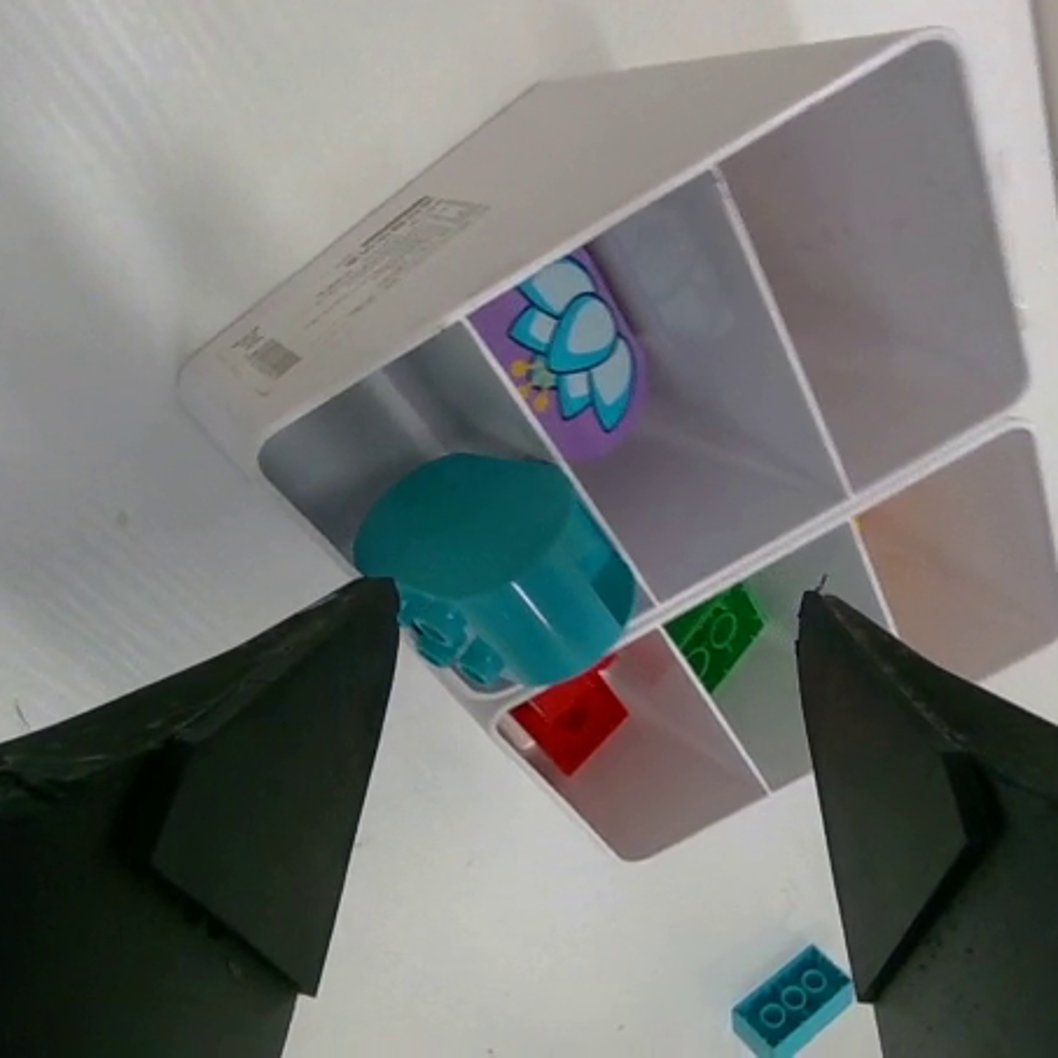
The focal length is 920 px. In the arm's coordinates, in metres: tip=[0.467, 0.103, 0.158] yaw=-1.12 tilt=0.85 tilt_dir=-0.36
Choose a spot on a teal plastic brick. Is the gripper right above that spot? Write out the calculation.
Teal plastic brick: pixel (806, 993)
Where the gripper would land: (293, 436)
Error right in the picture ~ 0.236 m
Error up in the picture ~ -0.354 m
Picture right, in the arm's axes = (cos(yaw), sin(yaw)) = (cos(-1.12), sin(-1.12)) = (0.436, -0.900)
Picture up, in the arm's axes = (-sin(yaw), cos(yaw)) = (0.900, 0.436)
Move = error right * picture right + error up * picture up = 0.236 * (0.436, -0.900) + (-0.354) * (0.900, 0.436) = (-0.216, -0.367) m
New position = tip + move = (0.467, 0.103) + (-0.216, -0.367) = (0.251, -0.264) m
Distance to move = sqrt((-0.216)**2 + (-0.367)**2) = 0.426 m
Lined up (within 0.02 m)? 0.426 >= 0.02, so no
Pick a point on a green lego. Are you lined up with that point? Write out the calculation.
Green lego: pixel (713, 631)
Where the gripper would land: (293, 436)
Error right in the picture ~ 0.120 m
Error up in the picture ~ -0.082 m
Picture right, in the arm's axes = (cos(yaw), sin(yaw)) = (cos(-1.12), sin(-1.12)) = (0.436, -0.900)
Picture up, in the arm's axes = (-sin(yaw), cos(yaw)) = (0.900, 0.436)
Move = error right * picture right + error up * picture up = 0.120 * (0.436, -0.900) + (-0.082) * (0.900, 0.436) = (-0.021, -0.144) m
New position = tip + move = (0.467, 0.103) + (-0.021, -0.144) = (0.446, -0.041) m
Distance to move = sqrt((-0.021)**2 + (-0.144)**2) = 0.146 m
Lined up (within 0.02 m)? 0.146 >= 0.02, so no
